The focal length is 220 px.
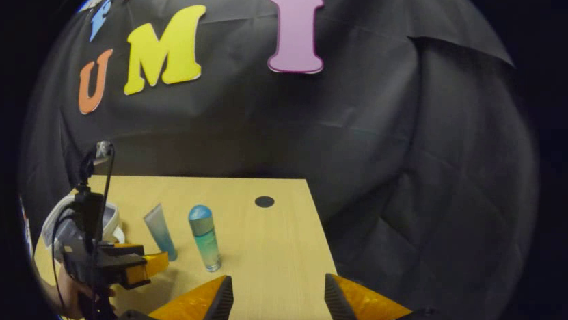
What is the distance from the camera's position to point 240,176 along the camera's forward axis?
764 millimetres

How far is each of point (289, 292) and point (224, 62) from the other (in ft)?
2.273

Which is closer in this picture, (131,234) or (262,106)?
(131,234)

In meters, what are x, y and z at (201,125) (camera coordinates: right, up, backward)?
(-0.268, 0.134, -0.671)

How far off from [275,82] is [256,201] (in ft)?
1.348

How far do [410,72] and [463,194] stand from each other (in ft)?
1.772

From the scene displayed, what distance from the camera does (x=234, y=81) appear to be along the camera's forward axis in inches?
24.00

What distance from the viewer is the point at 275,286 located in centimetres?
33.6

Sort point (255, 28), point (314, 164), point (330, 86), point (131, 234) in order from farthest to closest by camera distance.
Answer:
1. point (314, 164)
2. point (330, 86)
3. point (255, 28)
4. point (131, 234)

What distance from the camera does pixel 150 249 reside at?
0.389 m

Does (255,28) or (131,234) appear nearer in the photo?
(131,234)

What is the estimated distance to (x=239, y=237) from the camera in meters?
0.466

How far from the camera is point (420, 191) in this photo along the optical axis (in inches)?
29.31

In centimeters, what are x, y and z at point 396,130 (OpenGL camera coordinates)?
(44.2, 14.1, -77.1)

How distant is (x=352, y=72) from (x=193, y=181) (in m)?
0.697

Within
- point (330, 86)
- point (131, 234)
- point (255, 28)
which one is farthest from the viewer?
point (330, 86)

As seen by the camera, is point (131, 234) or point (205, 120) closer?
point (131, 234)

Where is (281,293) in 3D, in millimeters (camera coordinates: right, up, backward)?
(-4, -270, -319)

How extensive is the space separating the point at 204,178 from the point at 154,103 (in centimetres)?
36.4

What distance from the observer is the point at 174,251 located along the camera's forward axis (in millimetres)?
368

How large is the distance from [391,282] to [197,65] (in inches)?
52.20

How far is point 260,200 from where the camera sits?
0.626 metres

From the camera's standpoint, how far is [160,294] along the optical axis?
0.278m
